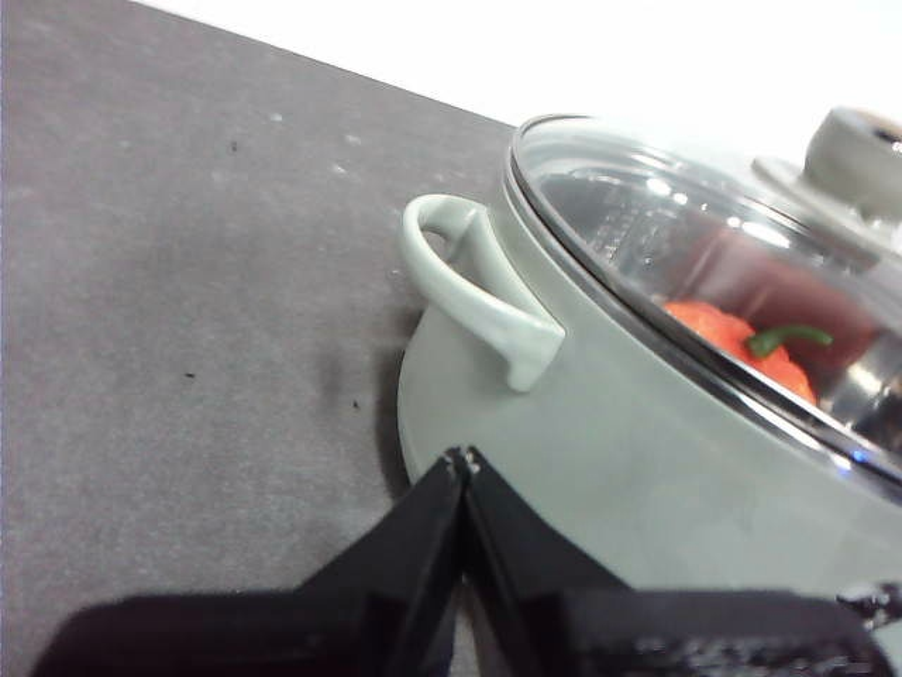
What lateral correction lines the TCP up with the curved green stem near x=765, y=342, in cm? Roughly is fine.
Answer: 13 centimetres to the right
Determine if the lid near x=804, y=282 is positioned left of the end effector. (yes/no)
Answer: no
Would the hand remain short of the lid near x=804, y=282 following a 8 centimetres forward move along its axis? (yes/no)
Answer: yes
How far does the arm still need to advance before the fingertips are even with the curved green stem near x=765, y=342, in cm? Roughly is fine.
Answer: 14 centimetres
